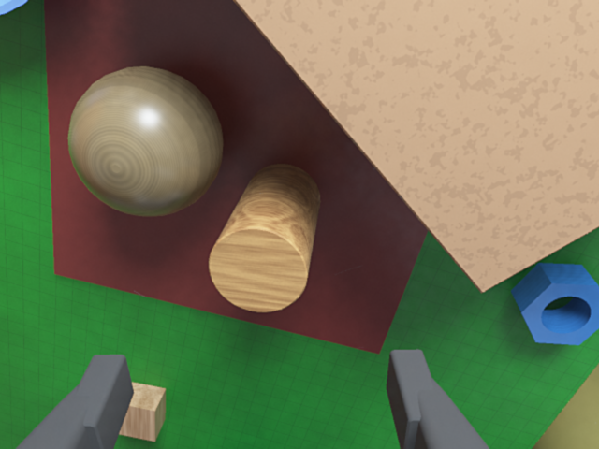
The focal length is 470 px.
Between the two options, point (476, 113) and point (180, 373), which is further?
point (180, 373)

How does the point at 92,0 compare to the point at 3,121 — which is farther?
the point at 3,121

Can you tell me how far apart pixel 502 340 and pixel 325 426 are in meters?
0.137

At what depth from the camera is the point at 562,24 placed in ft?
0.418

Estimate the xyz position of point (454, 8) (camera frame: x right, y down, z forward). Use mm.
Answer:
(42, -59, 129)

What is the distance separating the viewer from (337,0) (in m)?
0.131

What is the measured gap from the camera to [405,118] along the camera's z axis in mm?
143

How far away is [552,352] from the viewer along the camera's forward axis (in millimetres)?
284

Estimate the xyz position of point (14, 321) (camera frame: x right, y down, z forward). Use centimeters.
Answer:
(-19.6, 6.7, 32.3)

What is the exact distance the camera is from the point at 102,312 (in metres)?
0.310

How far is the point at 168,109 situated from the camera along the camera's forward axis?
18.7 centimetres

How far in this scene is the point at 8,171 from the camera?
0.885ft

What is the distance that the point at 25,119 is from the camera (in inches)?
10.00

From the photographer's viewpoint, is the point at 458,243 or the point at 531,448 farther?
the point at 531,448

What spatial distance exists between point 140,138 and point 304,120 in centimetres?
8.6

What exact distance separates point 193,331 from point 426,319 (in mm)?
149

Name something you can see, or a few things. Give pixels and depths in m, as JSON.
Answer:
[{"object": "block", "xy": [145, 412], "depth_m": 0.320}, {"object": "cylinder", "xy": [268, 240], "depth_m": 0.183}, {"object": "nut", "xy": [565, 317], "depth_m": 0.262}, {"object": "ball", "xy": [145, 141], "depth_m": 0.182}]

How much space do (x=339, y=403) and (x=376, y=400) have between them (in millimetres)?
26
